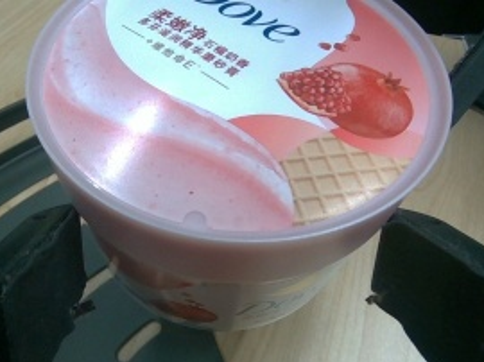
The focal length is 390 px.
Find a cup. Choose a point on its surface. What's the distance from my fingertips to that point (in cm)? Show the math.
Where the fingertips would meet: at (226, 241), depth ≈ 11.4 cm
Cup: at (242, 119), depth ≈ 7.5 cm
Forward = object depth − fingertip depth = 7.5 − 11.4 = -3.9 cm
Right of the fingertips ≈ 0.0 cm
Down from the fingertips ≈ -2.6 cm
Distance = √(forward² + right² + down²) = √((-3.9)² + 0.0² + (-2.6)²) = 4.7 cm
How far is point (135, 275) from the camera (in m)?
0.092
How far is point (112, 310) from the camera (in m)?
0.197
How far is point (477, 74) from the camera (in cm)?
9.7
